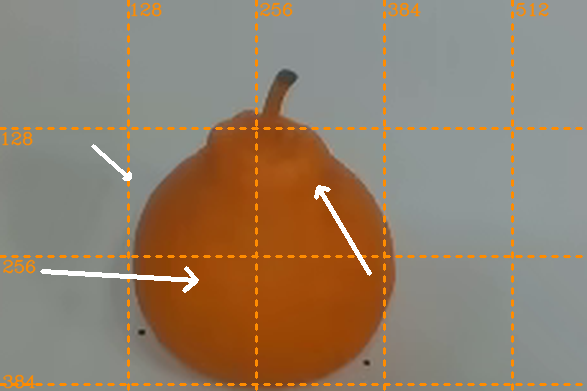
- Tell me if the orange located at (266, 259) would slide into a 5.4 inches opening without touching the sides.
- Yes.
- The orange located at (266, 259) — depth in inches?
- About 18.4 inches.
